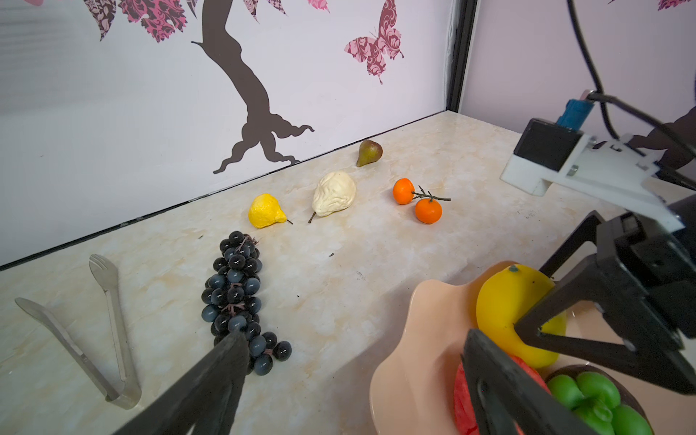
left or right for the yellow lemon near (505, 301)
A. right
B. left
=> A.
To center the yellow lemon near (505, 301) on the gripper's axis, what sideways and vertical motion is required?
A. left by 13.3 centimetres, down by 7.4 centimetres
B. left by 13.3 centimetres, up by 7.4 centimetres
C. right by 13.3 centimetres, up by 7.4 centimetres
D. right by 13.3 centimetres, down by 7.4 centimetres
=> D.
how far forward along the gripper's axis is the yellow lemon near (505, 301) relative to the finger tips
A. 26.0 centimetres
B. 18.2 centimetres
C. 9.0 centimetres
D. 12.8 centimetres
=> C.
